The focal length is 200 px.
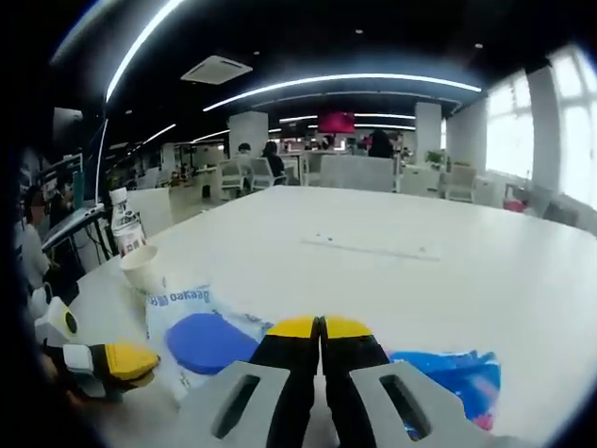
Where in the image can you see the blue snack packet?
(449,379)

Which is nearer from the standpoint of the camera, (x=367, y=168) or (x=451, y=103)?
(x=367, y=168)

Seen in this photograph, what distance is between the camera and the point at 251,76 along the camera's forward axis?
3.06 metres

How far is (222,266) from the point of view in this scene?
1.165 ft

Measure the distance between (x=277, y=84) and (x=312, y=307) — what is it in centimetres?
437.2

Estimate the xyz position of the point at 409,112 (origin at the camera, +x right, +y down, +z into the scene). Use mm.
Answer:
(2918, -3057, 4196)

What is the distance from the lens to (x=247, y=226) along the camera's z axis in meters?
0.54

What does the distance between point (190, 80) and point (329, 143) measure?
3.01 meters

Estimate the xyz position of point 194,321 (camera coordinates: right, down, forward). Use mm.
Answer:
(-128, 115, 198)

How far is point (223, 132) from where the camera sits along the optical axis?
4.70m

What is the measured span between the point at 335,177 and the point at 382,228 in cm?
80.2

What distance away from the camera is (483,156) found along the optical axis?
2533 millimetres

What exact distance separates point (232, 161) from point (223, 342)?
3.56 meters

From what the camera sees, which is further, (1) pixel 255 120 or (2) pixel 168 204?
(1) pixel 255 120

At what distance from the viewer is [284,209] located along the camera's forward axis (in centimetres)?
67.2

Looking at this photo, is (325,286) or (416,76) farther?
(416,76)

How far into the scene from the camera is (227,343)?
0.17m

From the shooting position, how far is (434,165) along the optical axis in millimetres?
2603
